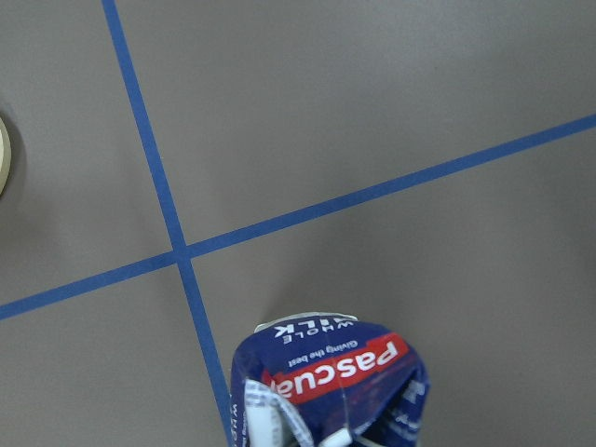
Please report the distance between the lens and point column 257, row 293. Approx. 0.313 metres
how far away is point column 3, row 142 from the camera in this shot Approx. 0.316 metres
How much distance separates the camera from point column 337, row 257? Approx. 0.318 metres
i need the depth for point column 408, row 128 Approx. 0.336 metres
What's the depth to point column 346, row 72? Approx. 0.343 metres
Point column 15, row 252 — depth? Approx. 0.313 metres
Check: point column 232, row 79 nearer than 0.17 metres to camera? Nope
